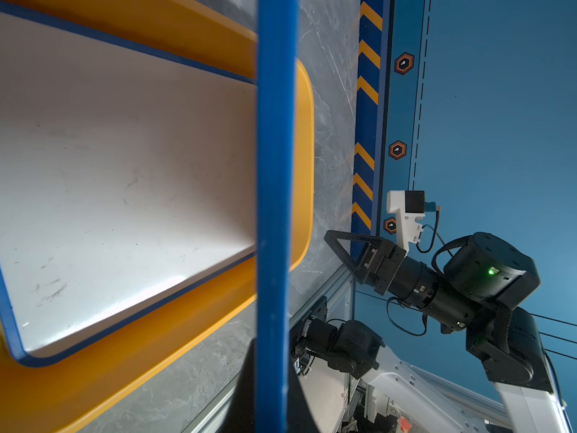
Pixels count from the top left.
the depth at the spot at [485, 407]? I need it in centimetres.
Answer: 66.1 cm
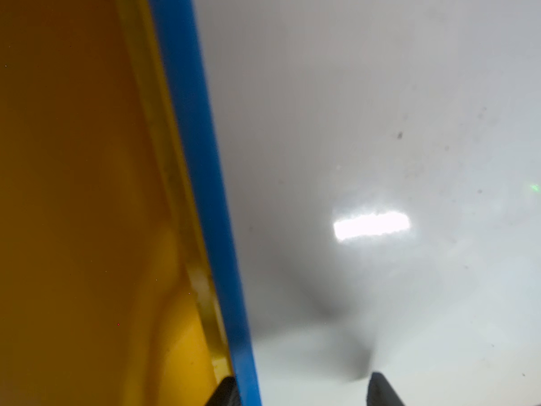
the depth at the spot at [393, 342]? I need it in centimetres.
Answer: 9.1 cm
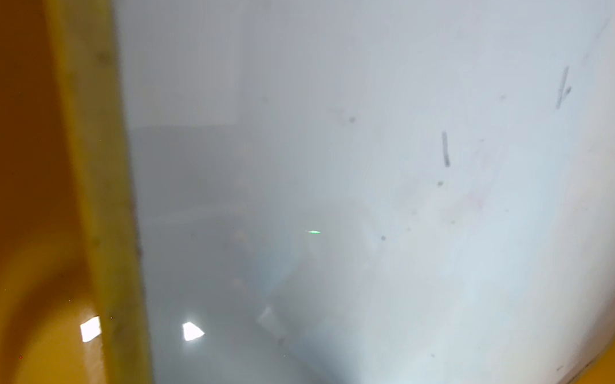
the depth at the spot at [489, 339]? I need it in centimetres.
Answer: 12.4 cm
